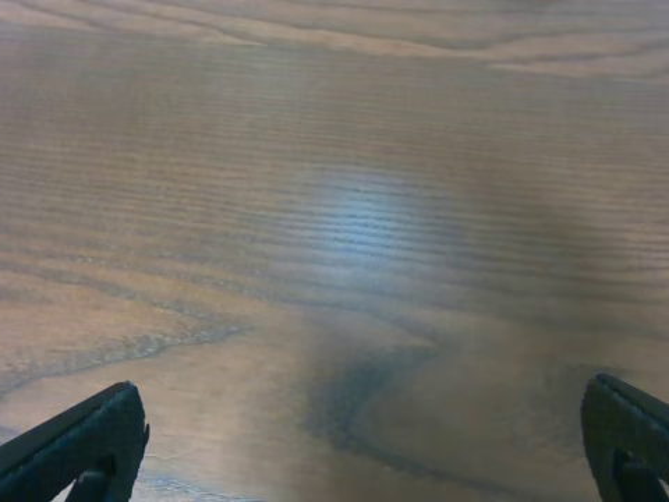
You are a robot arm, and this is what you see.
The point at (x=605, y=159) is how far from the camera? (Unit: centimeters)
About 23.6 centimeters
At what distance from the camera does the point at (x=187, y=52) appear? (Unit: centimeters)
About 27.8 centimeters
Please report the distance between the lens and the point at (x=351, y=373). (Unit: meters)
About 0.185 meters
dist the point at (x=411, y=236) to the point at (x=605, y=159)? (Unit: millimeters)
About 119 millimeters
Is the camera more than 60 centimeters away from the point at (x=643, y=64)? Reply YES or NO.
NO
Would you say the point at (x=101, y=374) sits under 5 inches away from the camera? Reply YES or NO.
NO
